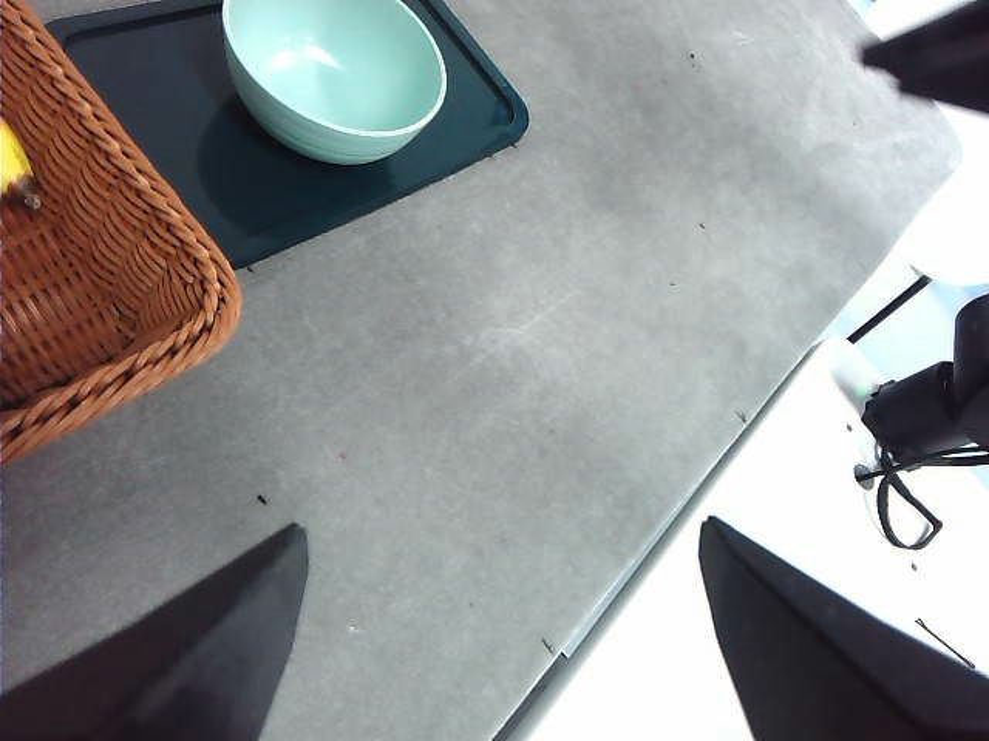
For the fingertips to meet the yellow banana, what sideways, vertical and forward/back shift is required?
Left by 20.1 centimeters, then up by 4.2 centimeters, then forward by 19.2 centimeters
Is the target, the wicker basket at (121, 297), left or right of where the fingers are?
Left
how far do I still have to push forward to be even with the wicker basket
Approx. 20.4 centimeters
